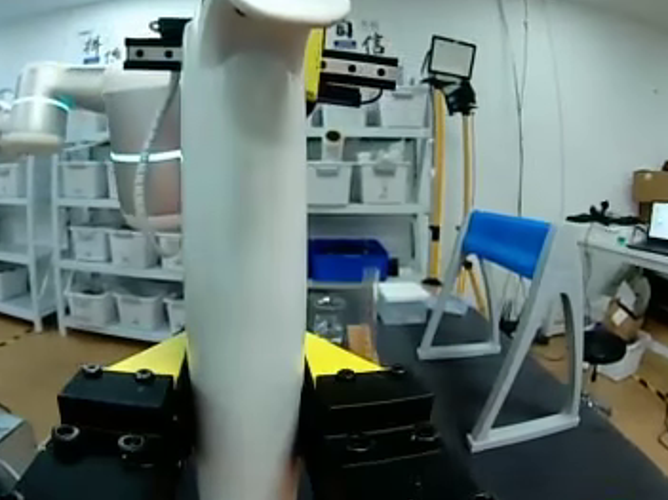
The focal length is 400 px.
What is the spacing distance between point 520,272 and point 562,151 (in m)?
2.845

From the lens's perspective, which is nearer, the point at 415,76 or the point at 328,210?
the point at 328,210

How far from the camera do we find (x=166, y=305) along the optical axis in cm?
234.0

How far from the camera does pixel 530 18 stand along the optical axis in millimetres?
2556

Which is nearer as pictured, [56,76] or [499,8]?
[56,76]

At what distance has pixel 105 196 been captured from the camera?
223.3 cm

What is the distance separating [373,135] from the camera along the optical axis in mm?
2142

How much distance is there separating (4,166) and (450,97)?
3036 millimetres

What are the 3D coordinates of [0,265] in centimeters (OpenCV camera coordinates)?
(-267.1, 23.8, 246.1)

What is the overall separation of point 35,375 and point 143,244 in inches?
40.94

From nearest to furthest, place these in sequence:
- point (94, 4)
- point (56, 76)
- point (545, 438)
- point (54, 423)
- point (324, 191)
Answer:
point (545, 438) < point (56, 76) < point (54, 423) < point (324, 191) < point (94, 4)

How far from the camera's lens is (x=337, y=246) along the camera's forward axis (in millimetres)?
2642

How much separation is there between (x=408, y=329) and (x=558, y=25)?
3107mm

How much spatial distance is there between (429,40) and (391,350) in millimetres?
2523

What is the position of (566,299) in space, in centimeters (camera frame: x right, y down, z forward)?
(27.5, 6.7, 41.4)

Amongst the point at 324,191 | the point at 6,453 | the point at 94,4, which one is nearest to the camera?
the point at 6,453

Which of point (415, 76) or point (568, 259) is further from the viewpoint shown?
point (415, 76)

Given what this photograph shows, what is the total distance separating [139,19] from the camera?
96.64 inches

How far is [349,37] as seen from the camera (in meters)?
2.540

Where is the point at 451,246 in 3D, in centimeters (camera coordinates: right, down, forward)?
(82.4, -0.8, 272.0)

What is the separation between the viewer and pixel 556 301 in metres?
2.773

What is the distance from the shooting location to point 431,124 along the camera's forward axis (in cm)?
219.0

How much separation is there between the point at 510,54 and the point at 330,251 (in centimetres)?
201.3
